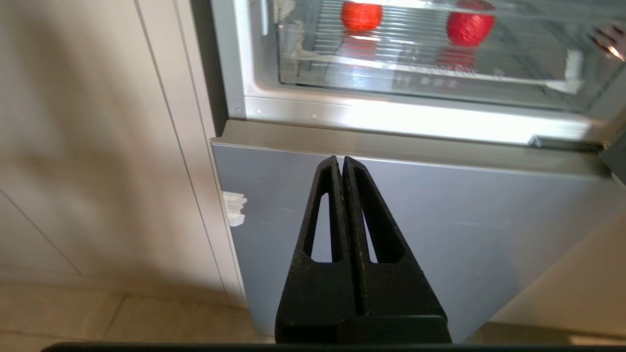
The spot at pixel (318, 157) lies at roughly 45.2 centimeters from the camera.
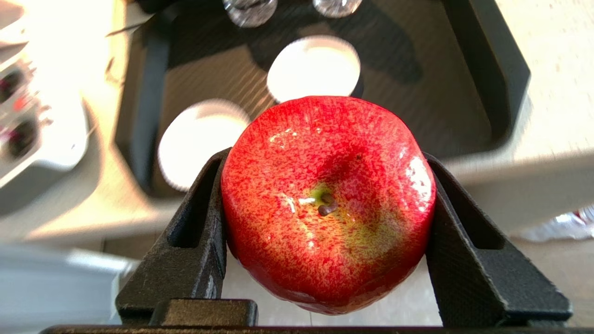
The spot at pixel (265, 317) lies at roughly 103.7 centimeters from the camera.
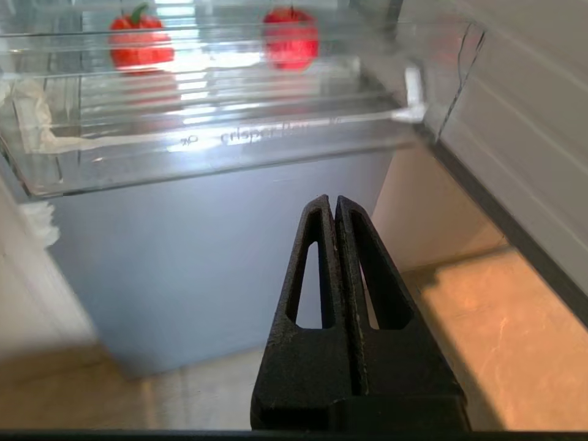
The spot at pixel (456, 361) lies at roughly 115.6 centimeters from the camera.
